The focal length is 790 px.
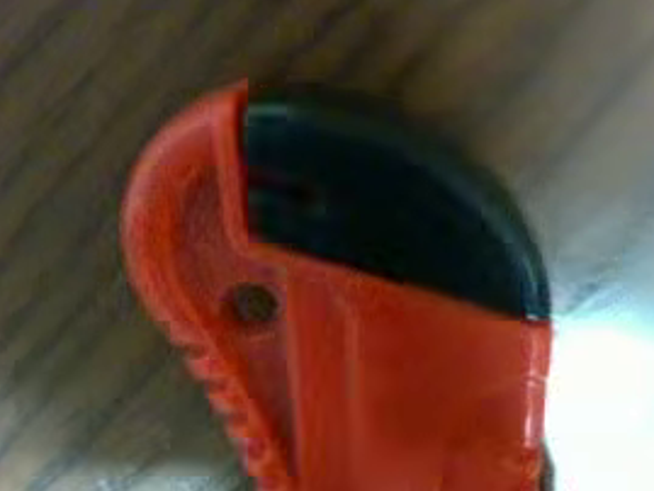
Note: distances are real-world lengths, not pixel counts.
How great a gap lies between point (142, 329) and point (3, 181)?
0.020 metres

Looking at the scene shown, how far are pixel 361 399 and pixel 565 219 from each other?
0.029 metres

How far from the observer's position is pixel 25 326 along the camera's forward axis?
0.289 feet

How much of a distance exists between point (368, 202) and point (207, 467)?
4.1 cm

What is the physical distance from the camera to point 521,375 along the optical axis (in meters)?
0.075

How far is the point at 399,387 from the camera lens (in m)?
0.075

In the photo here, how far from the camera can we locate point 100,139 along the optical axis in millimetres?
81

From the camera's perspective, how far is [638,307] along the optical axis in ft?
0.279

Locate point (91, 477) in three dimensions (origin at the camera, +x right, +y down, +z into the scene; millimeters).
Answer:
(-28, 28, 95)

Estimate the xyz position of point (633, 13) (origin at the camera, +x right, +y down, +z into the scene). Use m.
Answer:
(0.029, -0.022, 0.074)

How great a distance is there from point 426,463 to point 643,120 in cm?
4.1

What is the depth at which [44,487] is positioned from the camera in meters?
0.096

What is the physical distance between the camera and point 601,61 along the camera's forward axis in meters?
0.076

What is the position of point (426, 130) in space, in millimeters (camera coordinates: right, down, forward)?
(10, -11, 77)

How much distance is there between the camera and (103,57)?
0.255 feet

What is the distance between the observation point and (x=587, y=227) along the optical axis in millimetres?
82

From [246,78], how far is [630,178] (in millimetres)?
40

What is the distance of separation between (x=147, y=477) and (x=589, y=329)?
55 mm
